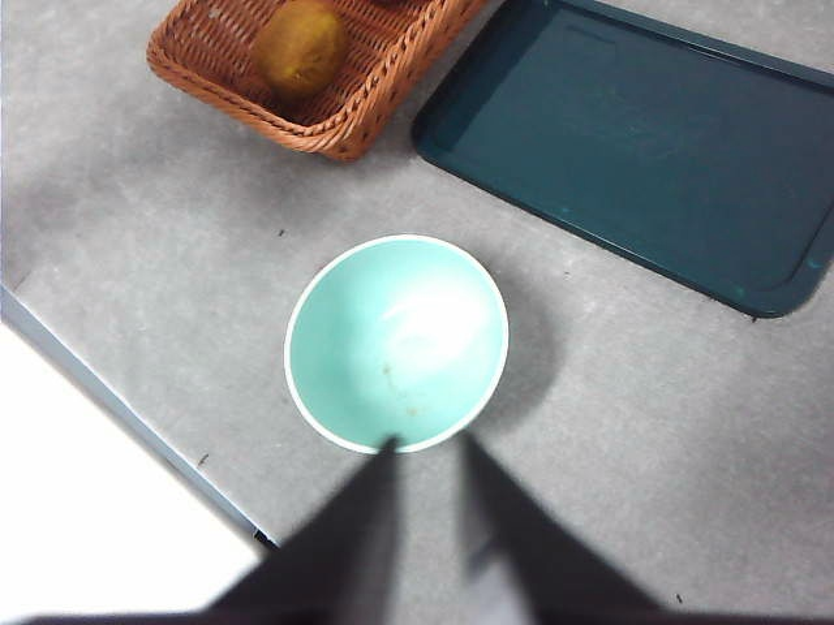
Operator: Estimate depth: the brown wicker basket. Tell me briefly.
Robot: Its depth is about 44.5 cm.
